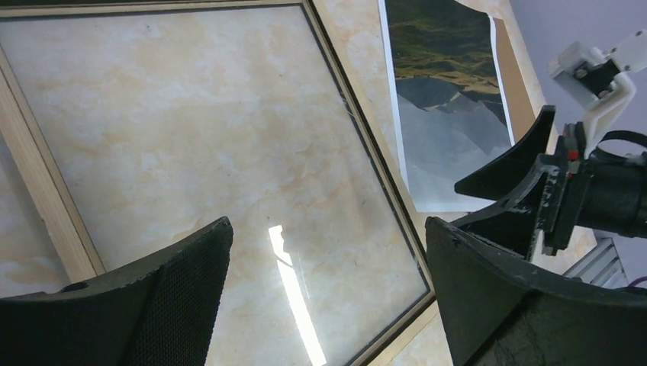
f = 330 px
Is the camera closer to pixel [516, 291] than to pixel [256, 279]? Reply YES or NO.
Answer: YES
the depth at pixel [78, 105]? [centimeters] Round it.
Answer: roughly 27 centimetres
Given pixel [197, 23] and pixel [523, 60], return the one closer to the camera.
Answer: pixel [197, 23]
